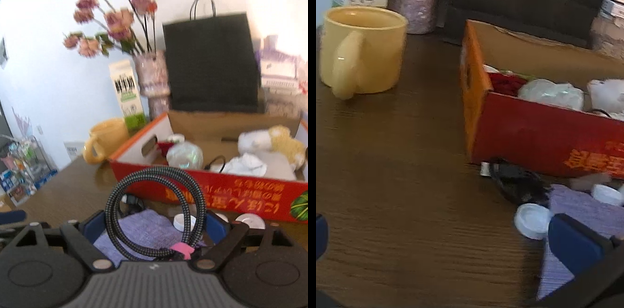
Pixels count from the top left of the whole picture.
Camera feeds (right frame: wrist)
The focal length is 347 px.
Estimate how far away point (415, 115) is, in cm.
35.8
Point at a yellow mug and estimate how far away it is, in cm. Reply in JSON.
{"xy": [363, 49], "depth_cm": 34.2}
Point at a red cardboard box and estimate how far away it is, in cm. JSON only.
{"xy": [538, 133], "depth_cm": 28.1}
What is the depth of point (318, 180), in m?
0.253
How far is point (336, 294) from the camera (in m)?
0.177
